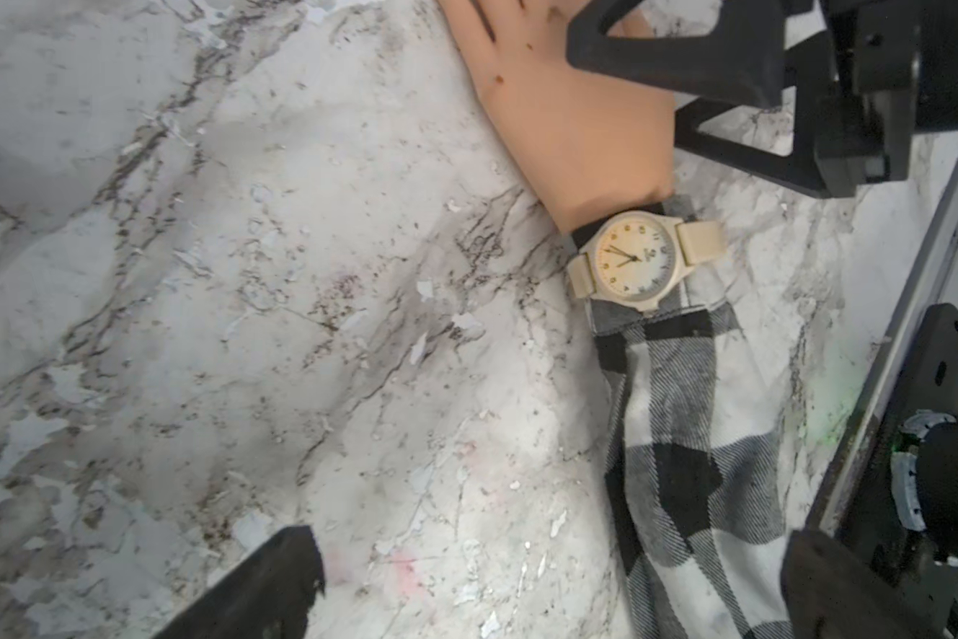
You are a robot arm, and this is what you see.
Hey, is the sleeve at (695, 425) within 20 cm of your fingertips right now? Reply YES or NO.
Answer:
YES
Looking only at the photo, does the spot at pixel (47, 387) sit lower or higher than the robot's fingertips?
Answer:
higher
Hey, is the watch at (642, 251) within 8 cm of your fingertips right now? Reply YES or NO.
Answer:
NO
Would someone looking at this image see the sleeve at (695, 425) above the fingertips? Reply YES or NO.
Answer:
YES
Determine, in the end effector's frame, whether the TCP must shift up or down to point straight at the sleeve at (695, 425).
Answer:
down
